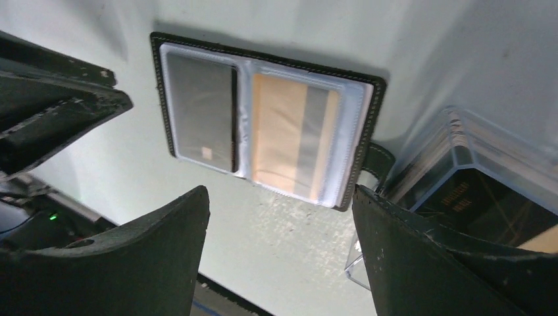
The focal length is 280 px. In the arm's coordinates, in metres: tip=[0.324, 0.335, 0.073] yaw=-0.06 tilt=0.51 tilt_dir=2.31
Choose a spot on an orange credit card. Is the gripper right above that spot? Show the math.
Orange credit card: pixel (284, 137)
Spot straight below the gripper: (309, 148)
Gap right in the picture ≈ -0.017 m
Gap up in the picture ≈ 0.005 m
Picture right, in the arm's axes = (cos(yaw), sin(yaw)) = (cos(-0.06), sin(-0.06)) = (0.998, -0.060)
Picture up, in the arm's axes = (-sin(yaw), cos(yaw)) = (0.060, 0.998)
Move = gap right × picture right + gap up × picture up = -0.017 × (0.998, -0.060) + 0.005 × (0.060, 0.998) = (-0.017, 0.006) m
New position = tip + move = (0.324, 0.335) + (-0.017, 0.006) = (0.307, 0.341) m
Distance to move = √((-0.017)² + 0.006²) = 0.018 m
Lined up (within 0.02 m)? 0.018 < 0.02, so yes
